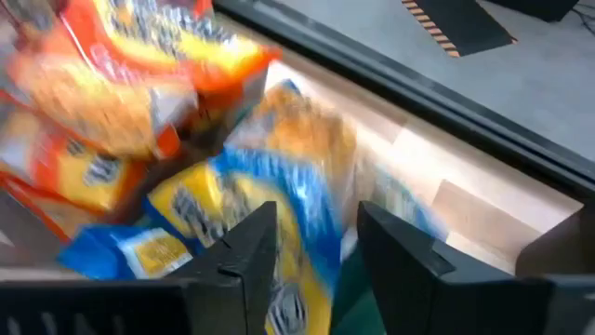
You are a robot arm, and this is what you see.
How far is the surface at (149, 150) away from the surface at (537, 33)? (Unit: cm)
around 240.2 cm
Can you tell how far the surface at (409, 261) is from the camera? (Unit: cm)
around 7.0 cm
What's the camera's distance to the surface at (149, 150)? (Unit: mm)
around 168 mm
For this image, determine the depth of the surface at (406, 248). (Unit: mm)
around 72 mm
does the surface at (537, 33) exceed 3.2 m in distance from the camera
no
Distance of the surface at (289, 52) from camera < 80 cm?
yes
